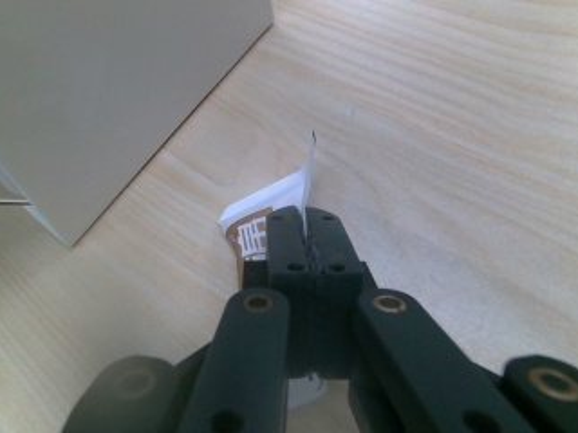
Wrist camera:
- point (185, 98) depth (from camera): 14.5 cm
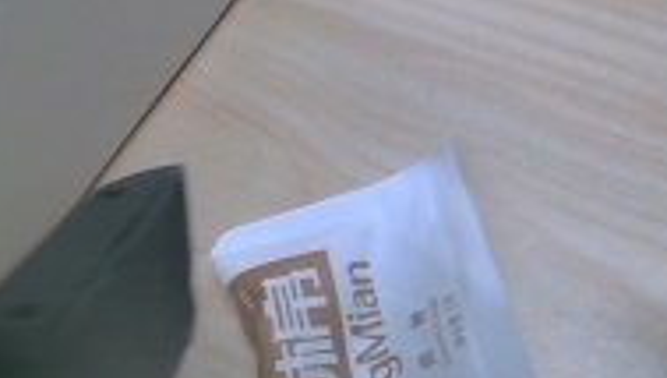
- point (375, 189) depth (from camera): 14.5 cm
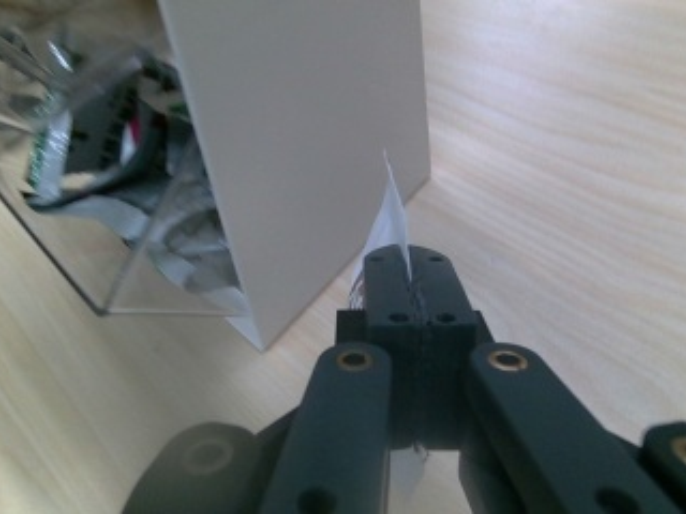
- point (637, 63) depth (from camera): 26.2 cm
